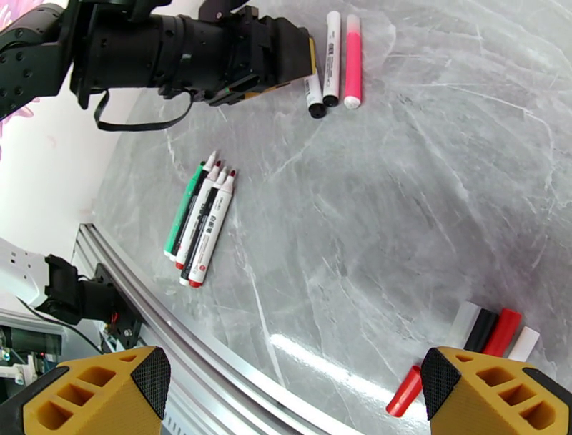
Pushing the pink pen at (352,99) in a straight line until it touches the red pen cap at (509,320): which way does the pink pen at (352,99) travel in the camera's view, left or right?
right
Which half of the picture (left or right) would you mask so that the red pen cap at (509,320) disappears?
right
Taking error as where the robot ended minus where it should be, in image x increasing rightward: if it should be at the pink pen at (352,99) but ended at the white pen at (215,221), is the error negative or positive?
negative
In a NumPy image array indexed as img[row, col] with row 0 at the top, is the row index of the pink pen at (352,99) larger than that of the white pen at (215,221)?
no
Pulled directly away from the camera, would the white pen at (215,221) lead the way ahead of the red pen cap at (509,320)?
yes
